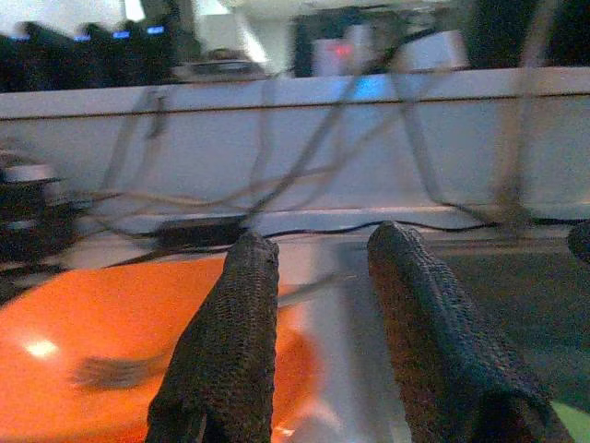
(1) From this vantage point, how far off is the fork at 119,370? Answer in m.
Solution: That's 0.246 meters.
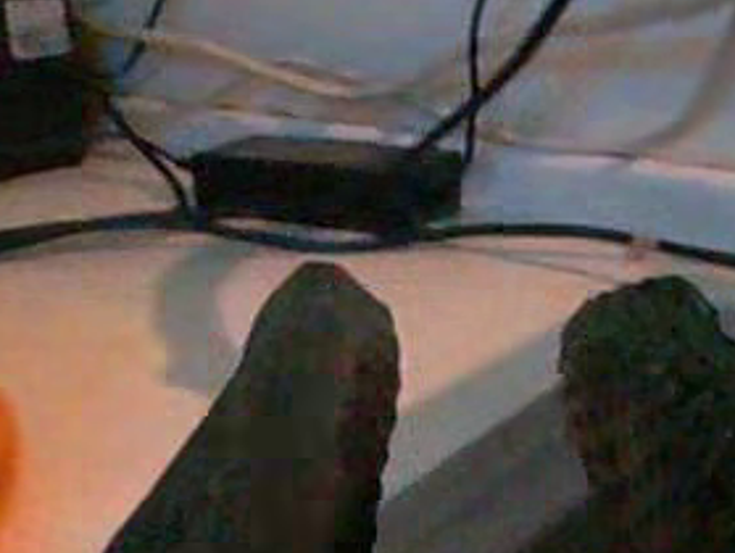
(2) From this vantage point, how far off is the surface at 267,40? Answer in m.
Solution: That's 0.556 meters.
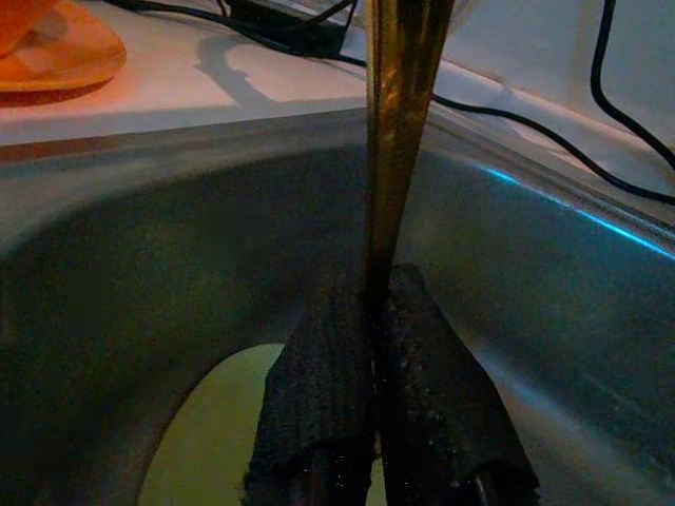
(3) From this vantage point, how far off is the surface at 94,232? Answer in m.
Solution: That's 0.170 meters.
